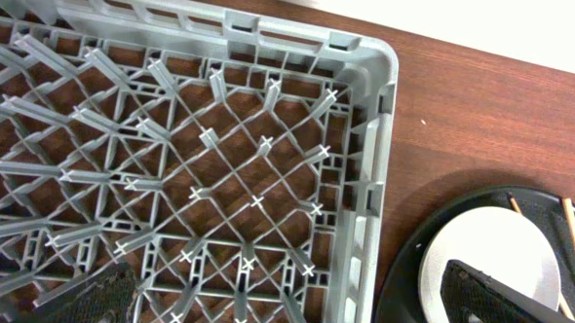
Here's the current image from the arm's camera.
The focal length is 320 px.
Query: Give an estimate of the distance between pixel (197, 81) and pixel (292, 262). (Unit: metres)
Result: About 0.229 m.
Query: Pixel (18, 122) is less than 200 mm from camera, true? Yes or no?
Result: No
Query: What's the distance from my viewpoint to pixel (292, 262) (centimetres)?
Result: Roughly 35.0 cm.
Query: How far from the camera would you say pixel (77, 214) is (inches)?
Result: Its depth is about 12.9 in.
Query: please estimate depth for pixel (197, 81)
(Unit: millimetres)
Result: Looks like 357 mm.
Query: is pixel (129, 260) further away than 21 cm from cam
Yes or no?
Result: Yes
